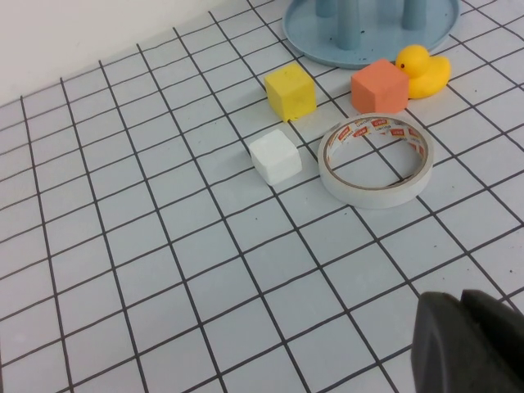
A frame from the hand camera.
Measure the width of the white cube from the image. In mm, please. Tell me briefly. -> The physical width of the white cube comes out to 38 millimeters.
